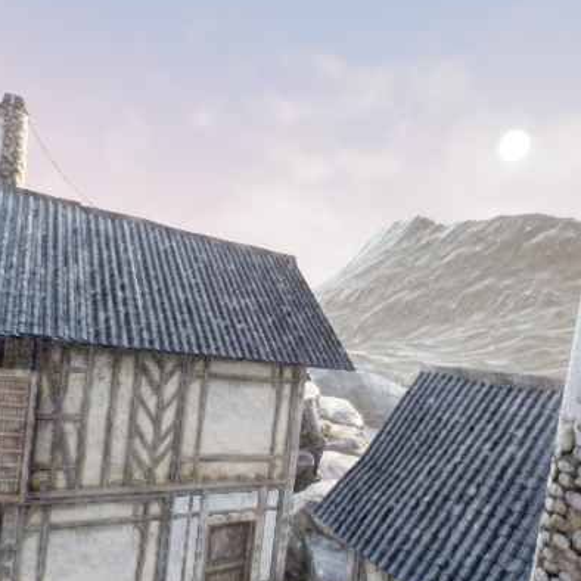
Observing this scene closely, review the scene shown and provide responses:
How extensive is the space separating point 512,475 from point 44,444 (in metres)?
7.80

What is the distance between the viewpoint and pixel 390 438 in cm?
871

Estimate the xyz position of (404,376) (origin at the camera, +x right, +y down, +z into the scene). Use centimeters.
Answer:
(1409, 1089, 5673)

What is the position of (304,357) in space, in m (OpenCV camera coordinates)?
(0.32, 1.56, 10.44)

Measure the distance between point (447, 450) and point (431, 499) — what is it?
0.99 meters

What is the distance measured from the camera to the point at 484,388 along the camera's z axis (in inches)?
330

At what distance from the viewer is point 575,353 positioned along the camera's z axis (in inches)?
168

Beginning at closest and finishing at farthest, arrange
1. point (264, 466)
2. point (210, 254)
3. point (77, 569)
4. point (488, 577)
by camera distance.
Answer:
point (488, 577), point (77, 569), point (264, 466), point (210, 254)

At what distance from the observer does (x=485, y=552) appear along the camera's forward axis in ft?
19.0

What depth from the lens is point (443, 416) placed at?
27.5 ft

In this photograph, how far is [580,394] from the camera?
4.07 meters

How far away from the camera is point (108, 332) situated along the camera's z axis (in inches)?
335

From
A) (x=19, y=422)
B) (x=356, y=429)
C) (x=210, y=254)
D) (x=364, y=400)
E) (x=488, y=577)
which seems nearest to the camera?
(x=488, y=577)

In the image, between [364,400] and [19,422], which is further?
[364,400]

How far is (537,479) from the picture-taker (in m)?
6.20

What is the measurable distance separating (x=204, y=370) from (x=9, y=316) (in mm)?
3620

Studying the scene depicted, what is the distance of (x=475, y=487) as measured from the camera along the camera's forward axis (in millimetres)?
6696

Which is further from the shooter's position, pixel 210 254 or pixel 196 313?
pixel 210 254

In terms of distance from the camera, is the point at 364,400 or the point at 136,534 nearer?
the point at 136,534

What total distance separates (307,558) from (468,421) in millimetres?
6124

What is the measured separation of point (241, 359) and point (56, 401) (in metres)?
3.45

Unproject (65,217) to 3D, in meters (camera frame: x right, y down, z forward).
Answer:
(-4.96, -1.51, 10.90)

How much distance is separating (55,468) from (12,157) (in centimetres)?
935
